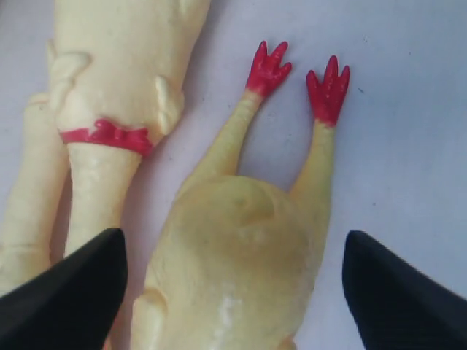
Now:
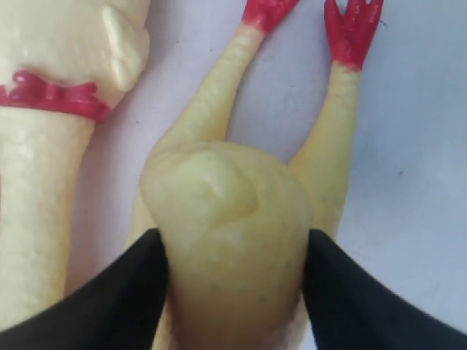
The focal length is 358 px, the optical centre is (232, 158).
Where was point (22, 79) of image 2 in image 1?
[100, 125]
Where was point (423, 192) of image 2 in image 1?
[391, 221]
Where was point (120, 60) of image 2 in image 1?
[165, 113]
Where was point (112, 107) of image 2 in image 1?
[153, 146]
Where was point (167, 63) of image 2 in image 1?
[195, 115]
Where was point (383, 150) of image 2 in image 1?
[359, 187]
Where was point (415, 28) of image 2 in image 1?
[385, 96]
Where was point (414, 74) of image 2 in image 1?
[384, 130]
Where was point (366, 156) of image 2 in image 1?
[346, 191]
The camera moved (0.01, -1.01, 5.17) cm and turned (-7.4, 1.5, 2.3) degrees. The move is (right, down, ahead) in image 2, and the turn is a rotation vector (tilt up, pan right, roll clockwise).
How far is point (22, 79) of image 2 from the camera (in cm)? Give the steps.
Same point in image 1: (100, 125)
Lens distortion: small
Without the rotation = (100, 125) rotated by (7.4, -1.5, -2.3) degrees = (84, 83)
Disparity in x = 84 - 22 = 62 px
Pixels from centre = 84 - 232 = -148 px
Depth = (focal length · move right - pixels from centre · move ahead) / disparity = (358 · 0.01 - (-148) · 5.17) / 62 = (3.58 - (-765.16)) / 62 = 768.74 / 62 = 12.4 cm
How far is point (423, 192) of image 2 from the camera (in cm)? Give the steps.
Same point in image 1: (391, 221)
Lens distortion: small
Without the rotation = (391, 221) rotated by (7.4, -1.5, -2.3) degrees = (379, 168)
Disparity in x = 379 - 423 = -44 px
Pixels from centre = 379 - 232 = 147 px
Depth = (focal length · move right - pixels from centre · move ahead) / disparity = (358 · 0.01 - 147 · 5.17) / (-44) = (3.58 - 759.99) / (-44) = -756.41 / (-44) = 17.2 cm
